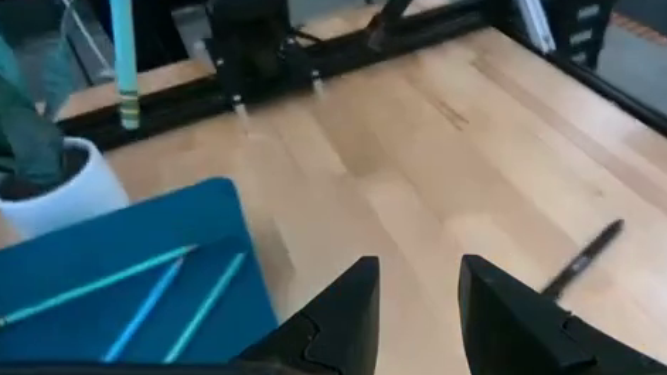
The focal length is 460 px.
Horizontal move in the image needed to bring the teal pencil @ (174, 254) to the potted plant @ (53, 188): left.
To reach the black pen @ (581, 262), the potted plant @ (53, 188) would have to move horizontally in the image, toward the right.
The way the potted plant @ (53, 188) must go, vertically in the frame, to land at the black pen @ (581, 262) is down.
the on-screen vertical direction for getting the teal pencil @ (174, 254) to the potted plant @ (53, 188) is up
